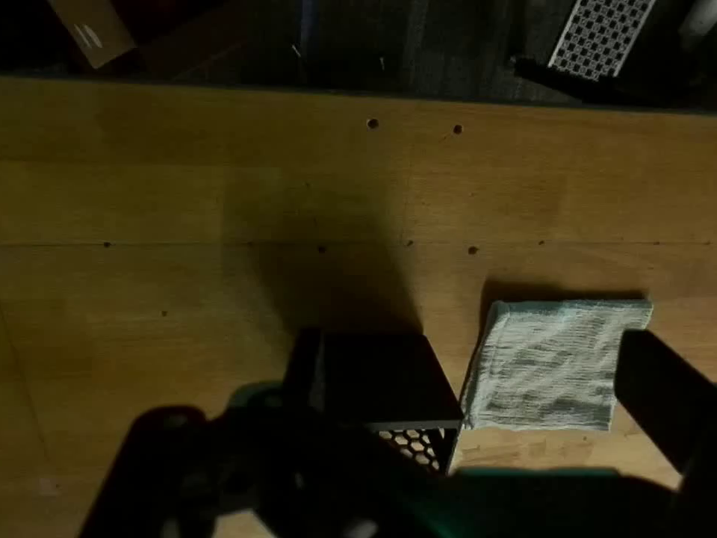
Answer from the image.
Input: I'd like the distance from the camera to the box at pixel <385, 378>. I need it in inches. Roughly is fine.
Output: 22
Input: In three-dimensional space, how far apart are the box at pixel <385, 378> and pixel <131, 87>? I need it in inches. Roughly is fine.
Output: 14
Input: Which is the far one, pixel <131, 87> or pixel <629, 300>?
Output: pixel <629, 300>
